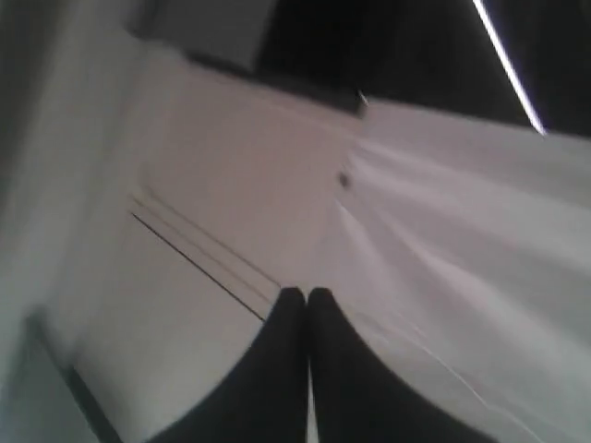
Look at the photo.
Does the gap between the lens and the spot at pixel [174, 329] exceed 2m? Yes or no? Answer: no
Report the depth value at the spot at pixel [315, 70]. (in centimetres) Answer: Looks like 135.8cm.
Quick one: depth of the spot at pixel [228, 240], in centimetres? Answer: Looks like 148.9cm.
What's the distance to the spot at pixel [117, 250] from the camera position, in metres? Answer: It's 1.886m away.
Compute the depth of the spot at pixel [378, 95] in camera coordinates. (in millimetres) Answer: That's 1195mm.
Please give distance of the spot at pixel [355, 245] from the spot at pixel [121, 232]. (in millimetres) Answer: approx 1149mm
